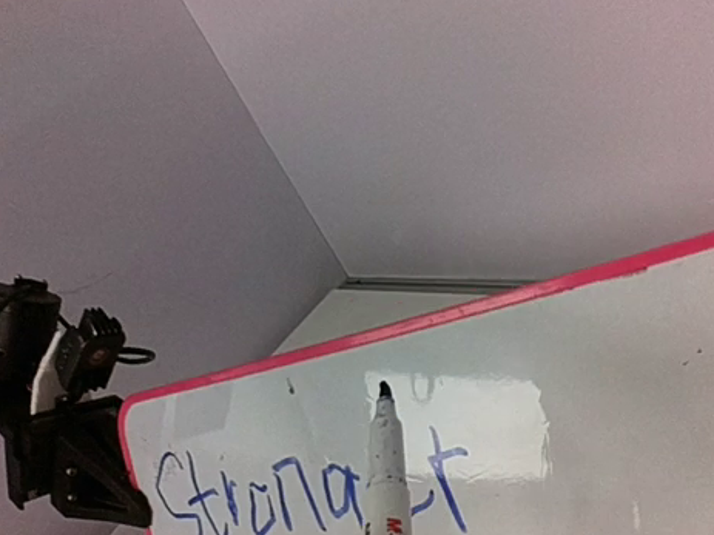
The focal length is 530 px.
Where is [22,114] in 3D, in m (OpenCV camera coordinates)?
(-0.443, -0.207, 0.592)

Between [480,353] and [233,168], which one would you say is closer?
[480,353]

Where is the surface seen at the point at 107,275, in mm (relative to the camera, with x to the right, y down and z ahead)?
(-342, 6, 675)

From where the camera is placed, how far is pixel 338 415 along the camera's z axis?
226 millimetres

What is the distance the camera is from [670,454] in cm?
16.0

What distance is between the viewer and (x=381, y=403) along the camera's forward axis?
0.431 ft

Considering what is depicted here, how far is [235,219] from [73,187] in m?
0.257

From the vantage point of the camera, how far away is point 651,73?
405 millimetres

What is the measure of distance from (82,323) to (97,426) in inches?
2.97

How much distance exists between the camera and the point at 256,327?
0.830 metres

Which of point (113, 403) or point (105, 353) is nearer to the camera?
point (105, 353)

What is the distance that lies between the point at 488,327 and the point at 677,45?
35.7cm

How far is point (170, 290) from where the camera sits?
0.736 meters

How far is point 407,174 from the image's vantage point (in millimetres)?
696

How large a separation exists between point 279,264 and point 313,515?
0.653m

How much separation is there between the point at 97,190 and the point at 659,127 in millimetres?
677

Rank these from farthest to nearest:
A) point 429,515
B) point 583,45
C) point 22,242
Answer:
point 22,242
point 583,45
point 429,515

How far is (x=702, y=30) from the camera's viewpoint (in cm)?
34.8

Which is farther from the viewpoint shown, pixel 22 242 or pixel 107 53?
pixel 107 53

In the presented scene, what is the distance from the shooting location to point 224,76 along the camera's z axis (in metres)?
0.796

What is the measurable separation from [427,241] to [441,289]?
2.82 inches

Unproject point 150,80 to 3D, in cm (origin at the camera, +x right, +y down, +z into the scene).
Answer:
(-30.5, -27.6, 71.4)

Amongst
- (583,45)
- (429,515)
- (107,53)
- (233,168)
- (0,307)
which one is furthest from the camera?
(233,168)
